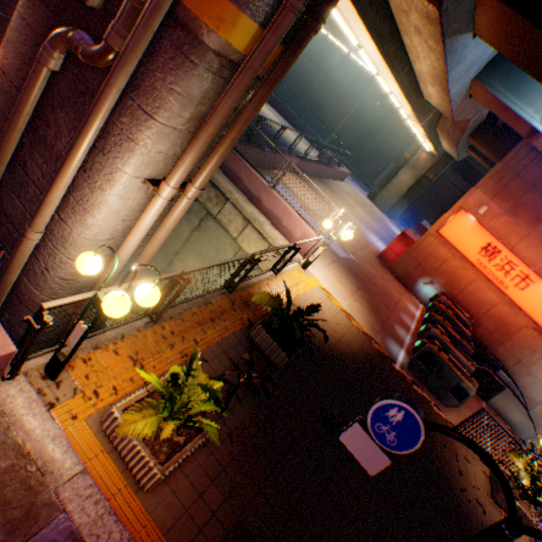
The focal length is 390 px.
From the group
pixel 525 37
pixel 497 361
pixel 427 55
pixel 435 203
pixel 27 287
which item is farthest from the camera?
pixel 435 203

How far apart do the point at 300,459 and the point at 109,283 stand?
446 centimetres

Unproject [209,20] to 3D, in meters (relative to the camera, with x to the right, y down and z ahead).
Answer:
(-0.64, -2.62, 3.90)

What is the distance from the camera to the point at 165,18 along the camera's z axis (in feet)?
13.5

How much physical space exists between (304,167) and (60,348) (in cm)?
1975

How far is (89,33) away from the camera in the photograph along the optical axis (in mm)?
4631

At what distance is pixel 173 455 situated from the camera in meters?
5.20

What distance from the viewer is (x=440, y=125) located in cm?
1959

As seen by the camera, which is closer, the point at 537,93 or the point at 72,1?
the point at 72,1

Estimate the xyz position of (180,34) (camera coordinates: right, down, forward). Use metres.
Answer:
(-0.98, -2.57, 4.09)

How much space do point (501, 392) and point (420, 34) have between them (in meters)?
13.3

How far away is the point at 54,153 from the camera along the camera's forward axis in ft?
17.1

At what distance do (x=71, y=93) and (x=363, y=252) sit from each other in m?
16.6

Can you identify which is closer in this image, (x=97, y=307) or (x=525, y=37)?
(x=97, y=307)

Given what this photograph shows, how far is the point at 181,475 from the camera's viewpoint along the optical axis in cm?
557

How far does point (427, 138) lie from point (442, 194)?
22260 millimetres

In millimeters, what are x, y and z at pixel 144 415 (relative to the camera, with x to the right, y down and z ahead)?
(-1500, 1707, 4882)

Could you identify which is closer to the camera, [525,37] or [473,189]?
[525,37]

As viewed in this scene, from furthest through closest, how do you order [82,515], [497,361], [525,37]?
[497,361] → [525,37] → [82,515]

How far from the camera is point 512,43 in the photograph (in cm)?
696

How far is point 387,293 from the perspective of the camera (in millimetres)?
17403

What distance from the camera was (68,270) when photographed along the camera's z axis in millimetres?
5637

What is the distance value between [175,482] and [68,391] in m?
1.85
